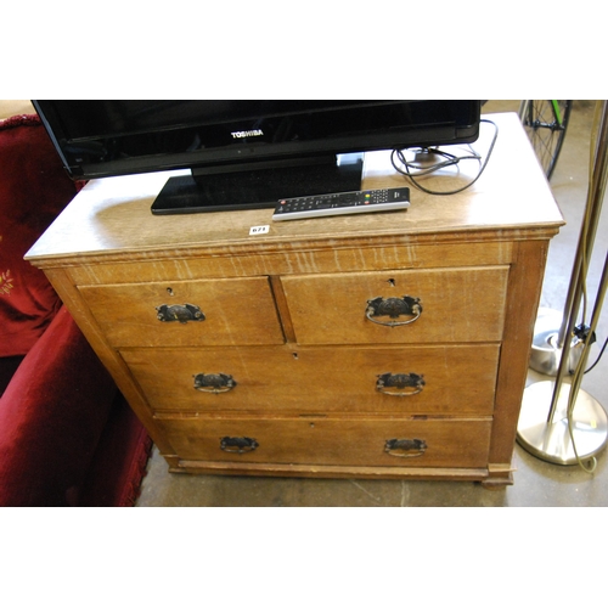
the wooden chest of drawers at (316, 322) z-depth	119 cm
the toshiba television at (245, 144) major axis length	74 cm
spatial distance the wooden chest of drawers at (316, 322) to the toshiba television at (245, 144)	34 cm
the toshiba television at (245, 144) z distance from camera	120 cm
